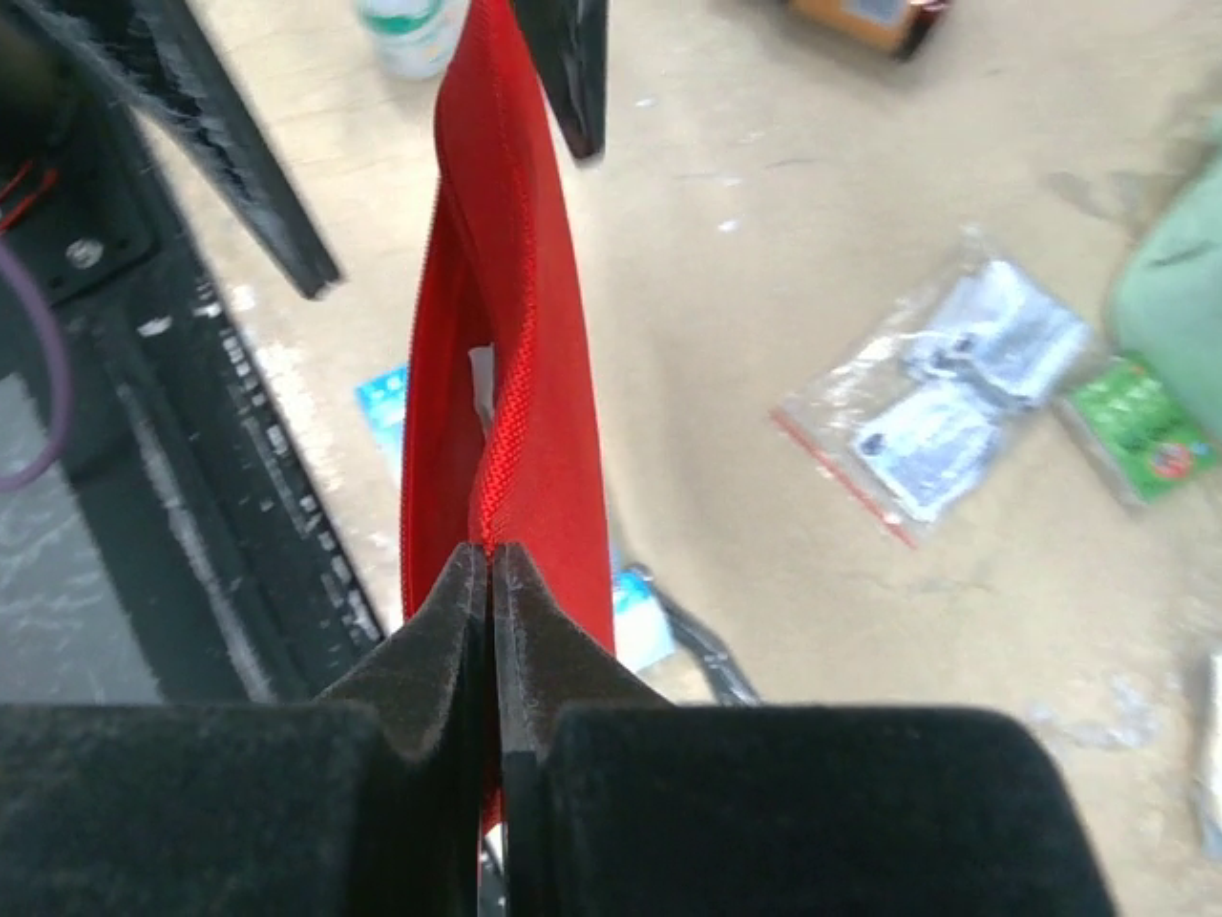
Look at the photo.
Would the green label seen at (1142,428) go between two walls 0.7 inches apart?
no
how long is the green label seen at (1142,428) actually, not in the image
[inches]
approx. 2.2 inches
